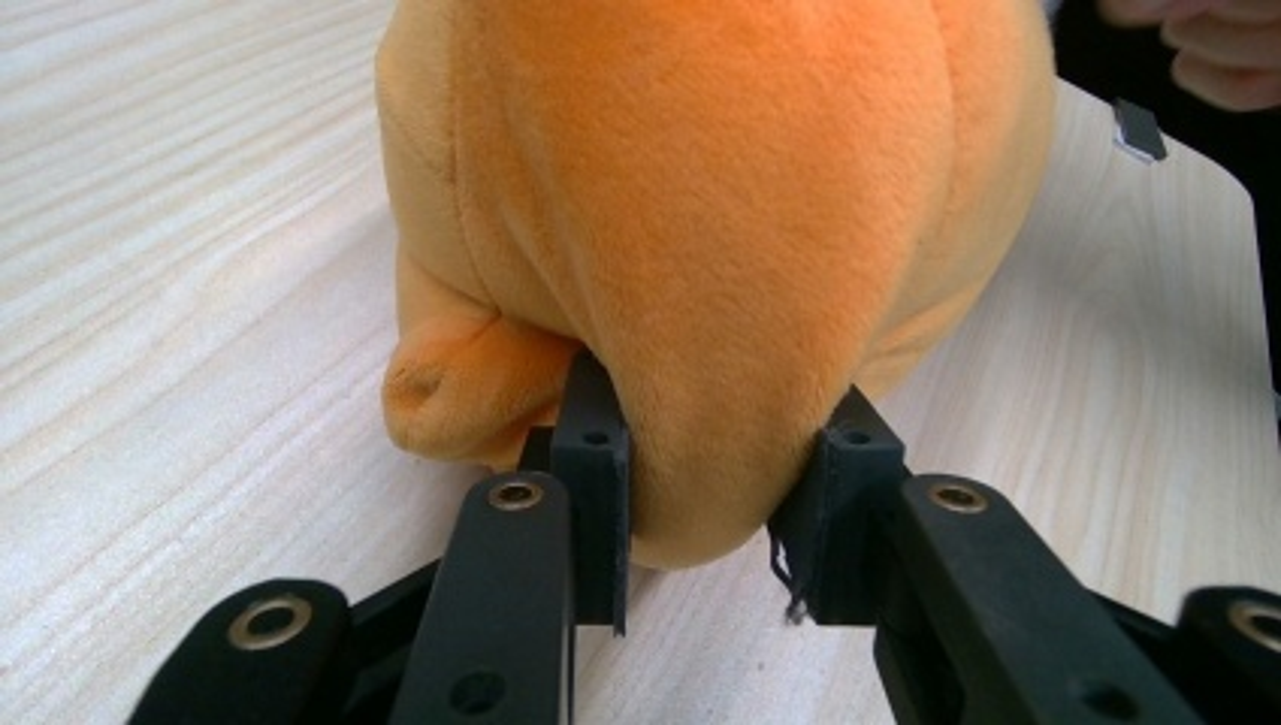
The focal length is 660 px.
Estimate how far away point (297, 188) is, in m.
0.173
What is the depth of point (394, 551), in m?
0.127
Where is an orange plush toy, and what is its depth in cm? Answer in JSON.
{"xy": [714, 185], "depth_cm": 6.8}
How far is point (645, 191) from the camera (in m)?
0.069
